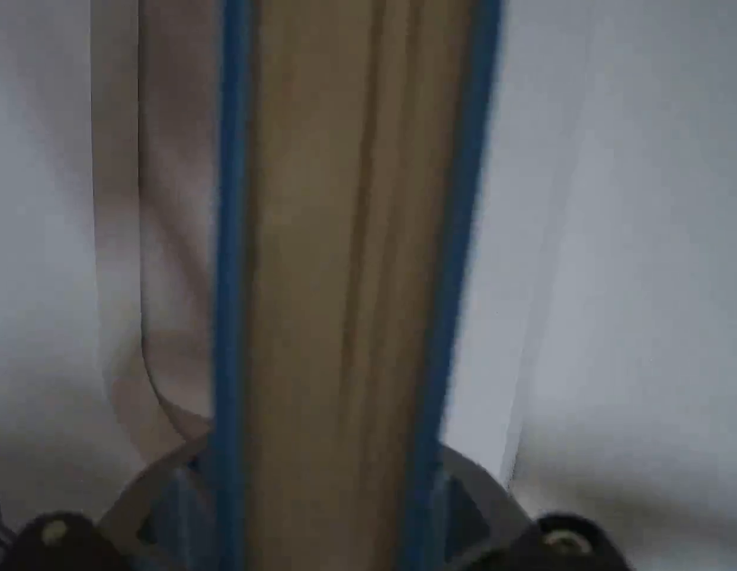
Q1. how far is it the point at (636, 497) to the point at (55, 59)
(in centimetres)
A1. 195 centimetres

Q2. Distance from camera to the point at (185, 320) minus distance to the point at (733, 283): what is it? (in centimetres)
A2. 74 centimetres

Q3. Distance from camera: which is greater, the point at (55, 59) or the point at (636, 497)?
A3. The point at (55, 59)

Q4. please estimate depth for the point at (210, 188)
(in centimetres)
A4. 168 centimetres

Q5. How much is the distance from the point at (681, 478) to the point at (733, 283)? (in centimetres)
A5. 45 centimetres

Q6. the camera and the point at (676, 133) more than 200 centimetres apart? Return a boolean.
A6. False

Q7. I want to know how far the point at (681, 478) is from the camera. (in centimetres)
A7. 125 centimetres

